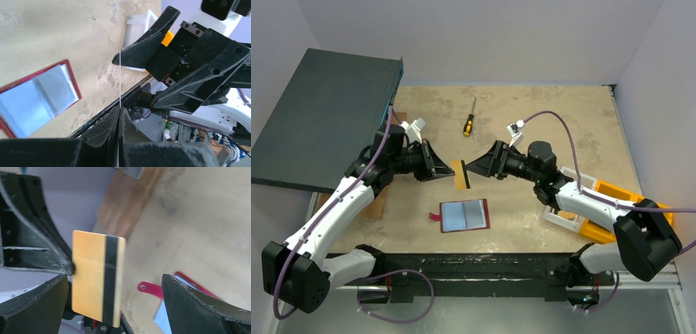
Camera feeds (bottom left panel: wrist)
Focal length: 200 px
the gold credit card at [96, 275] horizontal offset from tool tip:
Left 1.6 centimetres.
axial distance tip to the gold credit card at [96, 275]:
1.9 centimetres.
